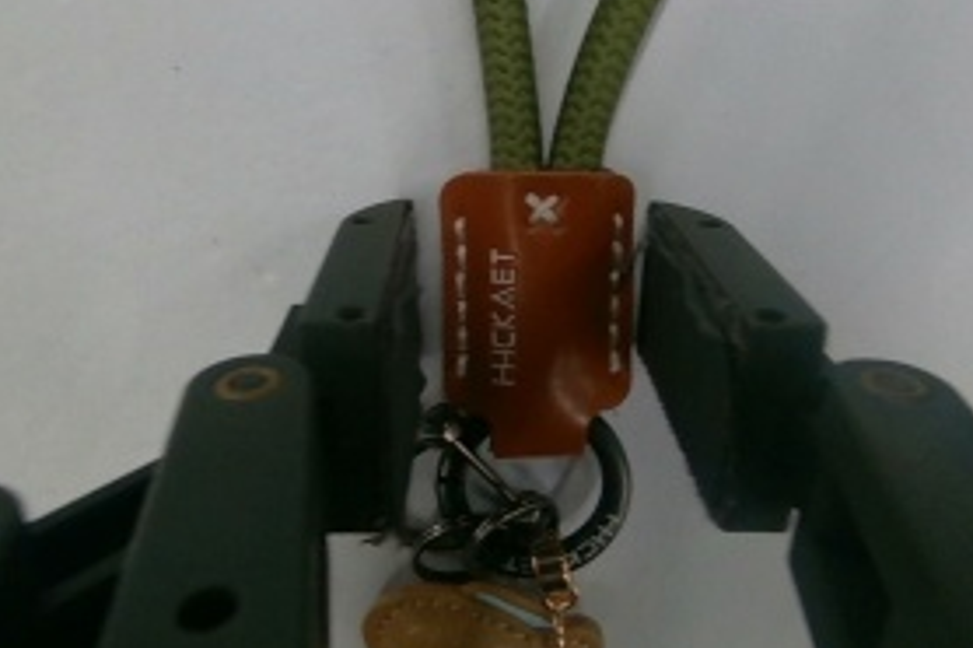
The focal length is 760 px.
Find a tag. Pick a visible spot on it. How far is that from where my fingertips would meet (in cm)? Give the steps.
Where the fingertips would meet: pixel (516, 244), depth ≈ 10.8 cm
Tag: pixel (537, 225), depth ≈ 9.9 cm
Forward = object depth − fingertip depth = 9.9 − 10.8 = -0.9 cm
Right of the fingertips ≈ 0.2 cm
Down from the fingertips ≈ -0.2 cm
Straight-line distance = √(forward² + right² + down²) = √((-0.9)² + 0.2² + (-0.2)²) = 0.9 cm
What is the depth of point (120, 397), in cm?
11.2
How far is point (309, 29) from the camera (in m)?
0.104
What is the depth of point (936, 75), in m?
0.109
